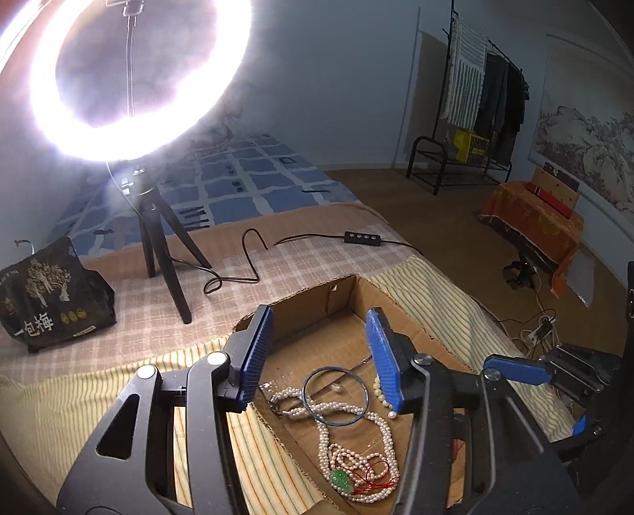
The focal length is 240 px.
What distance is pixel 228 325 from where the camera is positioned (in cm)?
29.2

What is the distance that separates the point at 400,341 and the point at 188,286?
13.40 inches

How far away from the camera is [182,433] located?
0.169 m

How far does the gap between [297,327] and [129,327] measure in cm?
24.5

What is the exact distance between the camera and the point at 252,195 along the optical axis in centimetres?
63.3

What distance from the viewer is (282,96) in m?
1.337

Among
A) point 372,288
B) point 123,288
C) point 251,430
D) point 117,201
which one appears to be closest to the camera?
point 251,430

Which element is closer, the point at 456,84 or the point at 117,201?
the point at 117,201

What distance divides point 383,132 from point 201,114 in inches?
75.58

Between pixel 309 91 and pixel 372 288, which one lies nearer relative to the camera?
pixel 372 288

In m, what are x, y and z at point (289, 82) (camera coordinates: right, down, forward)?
(-0.179, -1.075, 1.293)

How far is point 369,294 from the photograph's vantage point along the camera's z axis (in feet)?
0.941

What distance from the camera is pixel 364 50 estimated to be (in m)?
1.300

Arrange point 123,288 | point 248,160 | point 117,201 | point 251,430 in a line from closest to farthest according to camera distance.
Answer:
point 251,430 < point 123,288 < point 117,201 < point 248,160

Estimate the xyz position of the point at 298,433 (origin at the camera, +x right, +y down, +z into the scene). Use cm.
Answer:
(-1.8, 17.9, 18.9)

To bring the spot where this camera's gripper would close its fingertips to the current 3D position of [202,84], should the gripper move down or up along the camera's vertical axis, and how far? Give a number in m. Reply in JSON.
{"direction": "up", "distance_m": 0.202}

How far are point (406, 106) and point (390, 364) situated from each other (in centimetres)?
219.6

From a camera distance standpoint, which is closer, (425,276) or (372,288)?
(372,288)

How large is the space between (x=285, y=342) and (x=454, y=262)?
39.47 inches

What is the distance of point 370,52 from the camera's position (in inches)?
51.94

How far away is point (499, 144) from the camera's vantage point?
1749 millimetres

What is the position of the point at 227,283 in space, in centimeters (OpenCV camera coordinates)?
(-13.7, 5.1, 35.3)

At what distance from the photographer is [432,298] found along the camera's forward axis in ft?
1.128

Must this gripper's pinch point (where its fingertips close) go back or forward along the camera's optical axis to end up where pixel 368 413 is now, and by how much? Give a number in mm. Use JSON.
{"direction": "forward", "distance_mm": 74}

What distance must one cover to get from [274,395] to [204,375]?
0.176 metres

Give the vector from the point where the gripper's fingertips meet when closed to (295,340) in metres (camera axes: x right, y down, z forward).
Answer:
(-0.026, 0.073, 0.146)

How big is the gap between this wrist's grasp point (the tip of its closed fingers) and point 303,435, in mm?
157
